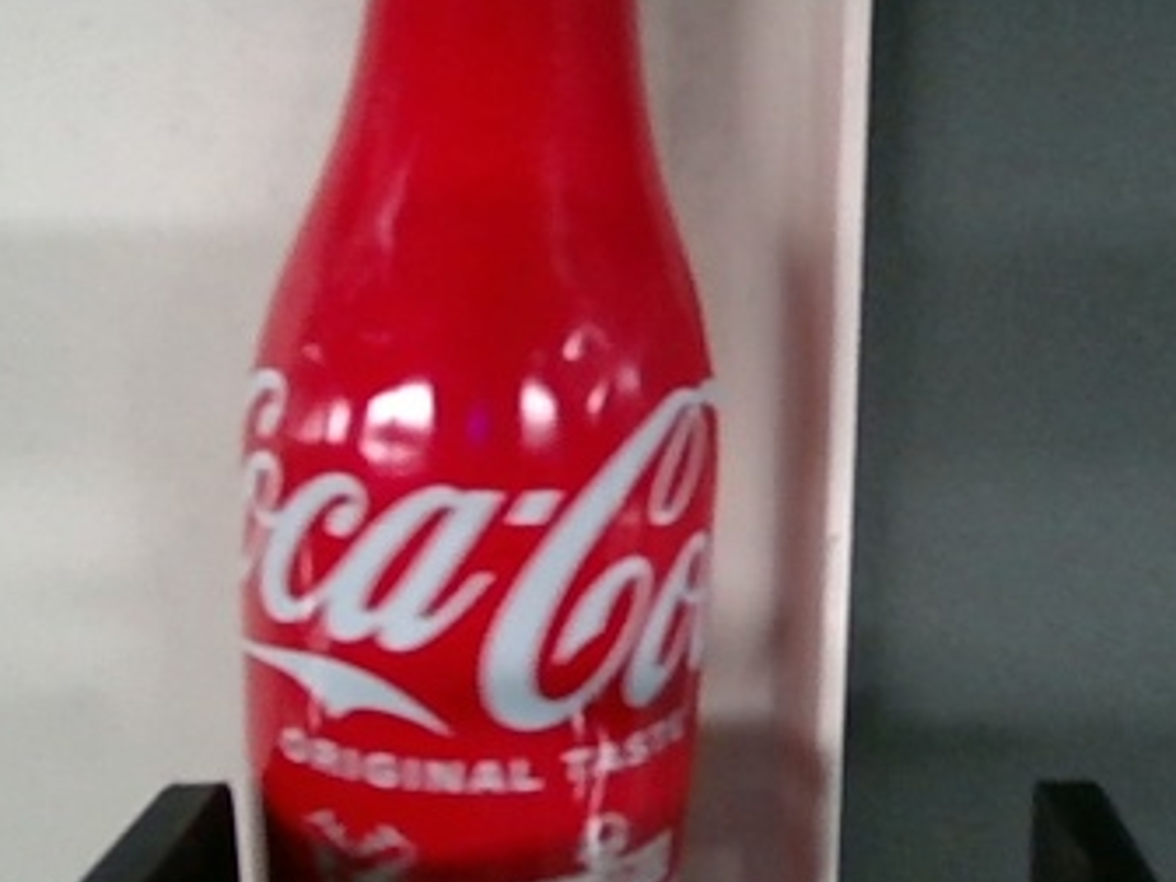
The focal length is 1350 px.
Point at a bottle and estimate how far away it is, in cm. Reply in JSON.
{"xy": [484, 428], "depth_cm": 12.7}
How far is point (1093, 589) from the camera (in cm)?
18.5
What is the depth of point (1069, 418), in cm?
18.2
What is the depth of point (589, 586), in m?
0.132
